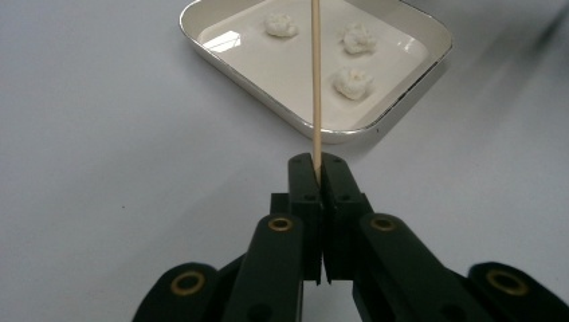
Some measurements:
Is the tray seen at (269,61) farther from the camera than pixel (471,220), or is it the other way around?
the tray seen at (269,61)
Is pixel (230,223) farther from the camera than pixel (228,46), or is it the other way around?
pixel (228,46)
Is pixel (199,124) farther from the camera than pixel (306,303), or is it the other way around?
pixel (199,124)
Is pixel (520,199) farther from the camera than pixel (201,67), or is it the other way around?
pixel (201,67)
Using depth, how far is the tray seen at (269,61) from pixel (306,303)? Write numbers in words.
fifteen centimetres
